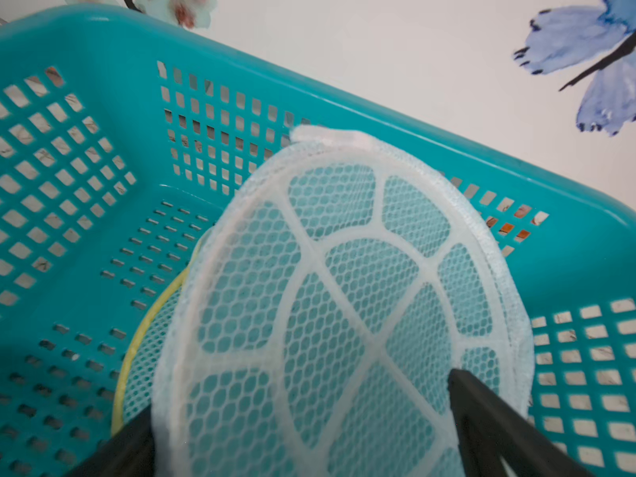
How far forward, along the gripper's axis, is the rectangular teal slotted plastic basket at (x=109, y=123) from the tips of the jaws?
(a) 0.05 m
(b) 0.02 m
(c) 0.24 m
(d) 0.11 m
(d) 0.11 m
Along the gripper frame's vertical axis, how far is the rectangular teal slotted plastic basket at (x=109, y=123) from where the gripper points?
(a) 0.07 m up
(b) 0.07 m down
(a) 0.07 m up
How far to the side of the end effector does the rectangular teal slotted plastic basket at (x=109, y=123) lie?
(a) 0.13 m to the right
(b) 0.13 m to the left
(b) 0.13 m to the left
